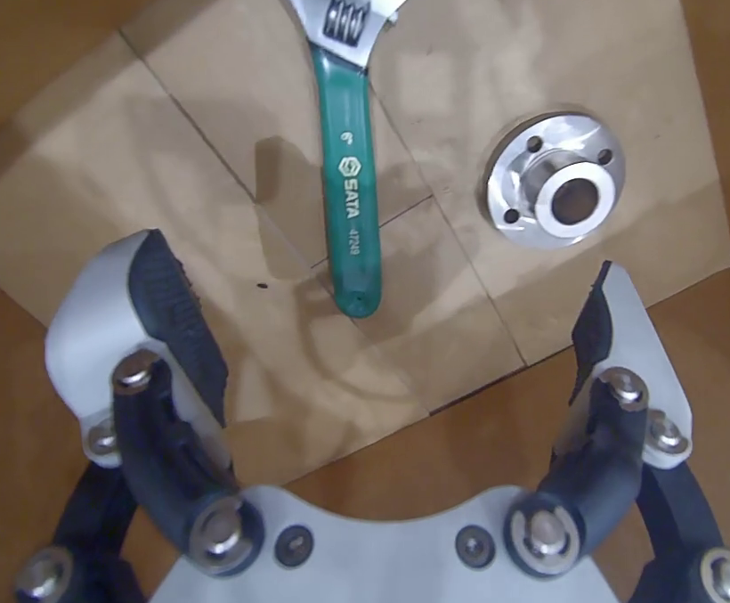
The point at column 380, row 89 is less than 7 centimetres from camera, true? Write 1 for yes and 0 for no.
0
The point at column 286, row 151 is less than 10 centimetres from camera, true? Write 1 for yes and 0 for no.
0
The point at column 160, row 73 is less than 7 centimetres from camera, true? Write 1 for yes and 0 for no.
0
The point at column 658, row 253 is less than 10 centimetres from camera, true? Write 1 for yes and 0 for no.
0
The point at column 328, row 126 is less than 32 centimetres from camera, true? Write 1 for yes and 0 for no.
1
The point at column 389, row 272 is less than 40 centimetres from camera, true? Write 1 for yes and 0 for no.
1
